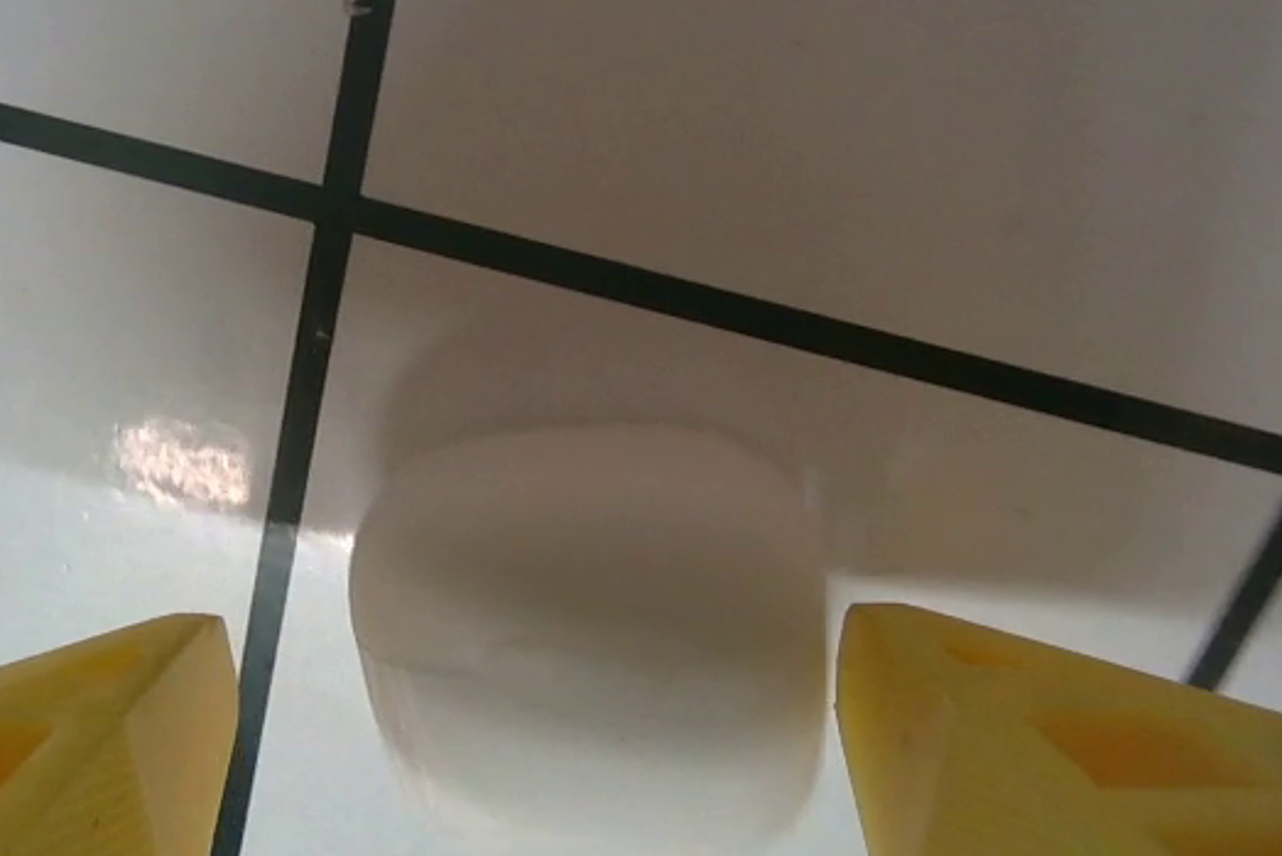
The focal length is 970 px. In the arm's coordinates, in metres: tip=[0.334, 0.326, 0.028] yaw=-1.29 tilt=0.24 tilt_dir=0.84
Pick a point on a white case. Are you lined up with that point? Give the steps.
White case: at (587, 646)
Spot straight below the gripper: (538, 633)
Offset right in the picture ≈ 0.005 m
Offset up in the picture ≈ -0.001 m
Picture right, in the arm's axes = (cos(yaw), sin(yaw)) = (cos(-1.29), sin(-1.29)) = (0.277, -0.961)
Picture up, in the arm's axes = (-sin(yaw), cos(yaw)) = (0.961, 0.277)
Move = offset right × picture right + offset up × picture up = 0.005 × (0.277, -0.961) + (-0.001) × (0.961, 0.277) = (0.000, -0.005) m
Goal = tip + move = (0.334, 0.326) + (0.000, -0.005) = (0.334, 0.321) m
Length of the move = √(0.000² + (-0.005)²) = 0.005 m
Lined up (within 0.02 m)? 0.005 < 0.02, so yes
